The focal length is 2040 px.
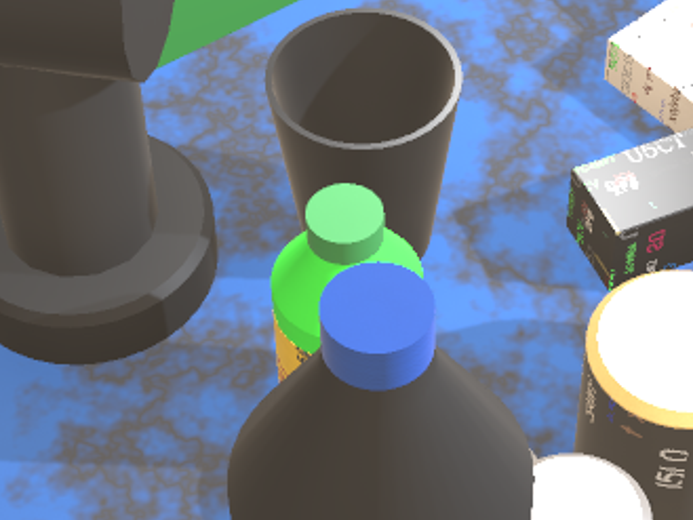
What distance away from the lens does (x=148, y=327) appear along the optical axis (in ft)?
2.921

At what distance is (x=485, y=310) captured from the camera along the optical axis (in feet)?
3.000

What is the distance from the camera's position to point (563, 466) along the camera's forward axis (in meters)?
0.702

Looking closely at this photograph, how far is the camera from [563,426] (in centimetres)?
87.4

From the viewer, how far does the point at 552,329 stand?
90.7 centimetres

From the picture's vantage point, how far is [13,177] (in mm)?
845

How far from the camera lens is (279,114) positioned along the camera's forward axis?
851 millimetres
